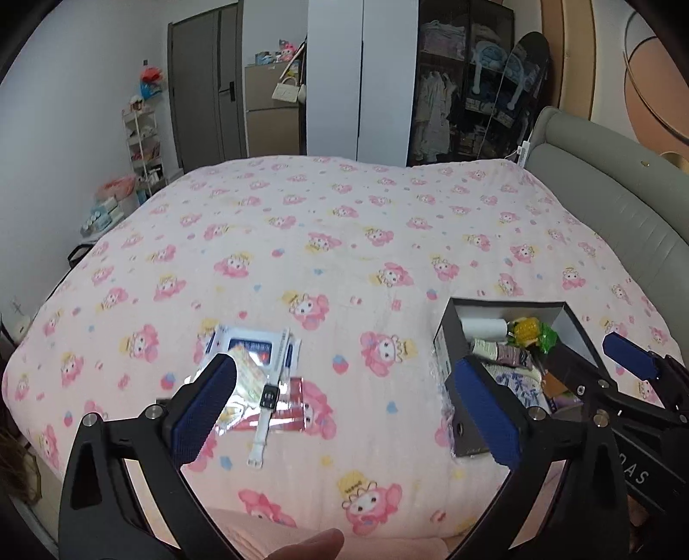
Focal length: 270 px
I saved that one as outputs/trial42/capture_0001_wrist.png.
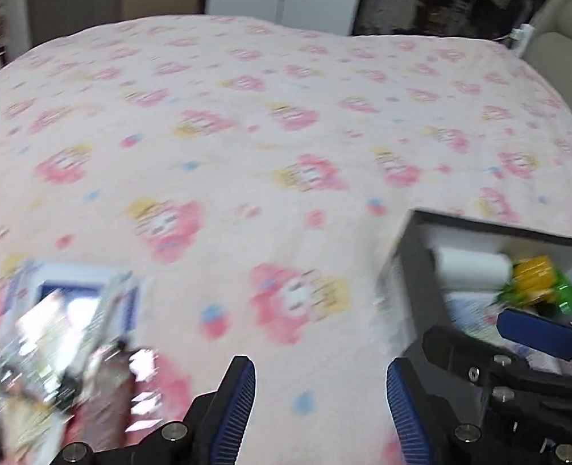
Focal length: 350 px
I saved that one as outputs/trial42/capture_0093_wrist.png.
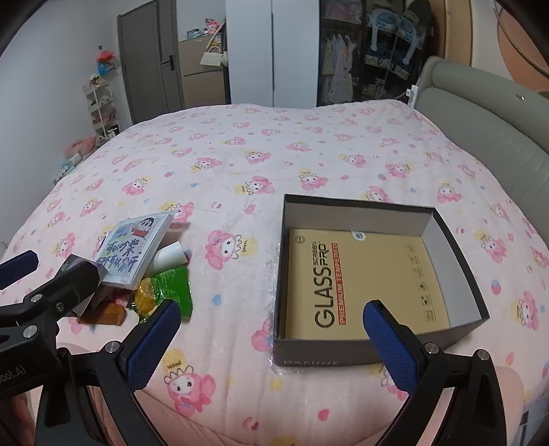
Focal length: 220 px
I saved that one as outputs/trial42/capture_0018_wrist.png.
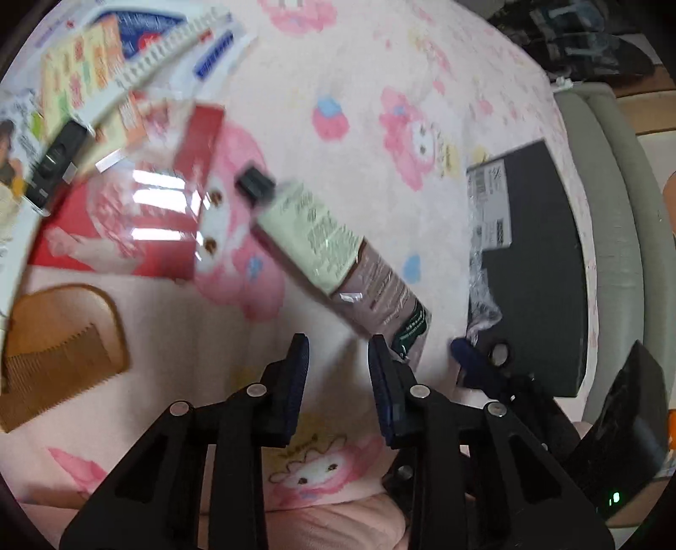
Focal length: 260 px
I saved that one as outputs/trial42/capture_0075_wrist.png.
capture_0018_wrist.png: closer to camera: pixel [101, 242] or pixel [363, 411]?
Pixel [363, 411], I think.
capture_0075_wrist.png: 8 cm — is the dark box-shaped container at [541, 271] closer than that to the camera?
no
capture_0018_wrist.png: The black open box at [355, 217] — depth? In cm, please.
Looks like 37.2 cm.
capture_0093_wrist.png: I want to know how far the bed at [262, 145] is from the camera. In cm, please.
50.1 cm from the camera.
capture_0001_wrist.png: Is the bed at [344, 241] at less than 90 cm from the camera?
yes
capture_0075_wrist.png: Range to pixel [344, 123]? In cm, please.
It's about 14.3 cm away.
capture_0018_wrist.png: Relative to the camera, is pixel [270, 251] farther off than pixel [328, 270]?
yes
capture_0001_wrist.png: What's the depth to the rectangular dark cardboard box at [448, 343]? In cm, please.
About 39.9 cm.
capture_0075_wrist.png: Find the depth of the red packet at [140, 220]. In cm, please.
Close to 8.6 cm.
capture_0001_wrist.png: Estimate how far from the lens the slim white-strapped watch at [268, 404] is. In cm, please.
Estimated at 34.5 cm.
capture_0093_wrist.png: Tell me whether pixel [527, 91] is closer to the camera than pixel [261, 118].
no
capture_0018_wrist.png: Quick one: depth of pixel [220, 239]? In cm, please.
That's 40.3 cm.
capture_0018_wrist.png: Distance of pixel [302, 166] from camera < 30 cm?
no
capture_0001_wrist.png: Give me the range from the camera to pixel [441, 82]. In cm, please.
Close to 143.9 cm.
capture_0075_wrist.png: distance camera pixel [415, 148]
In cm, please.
It's roughly 17.3 cm from the lens.
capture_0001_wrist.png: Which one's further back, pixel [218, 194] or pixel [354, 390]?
The more distant is pixel [218, 194].
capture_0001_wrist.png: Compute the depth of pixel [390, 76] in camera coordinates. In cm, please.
Depth: 141.4 cm.
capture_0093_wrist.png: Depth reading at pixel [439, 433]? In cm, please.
Depth: 6.8 cm.
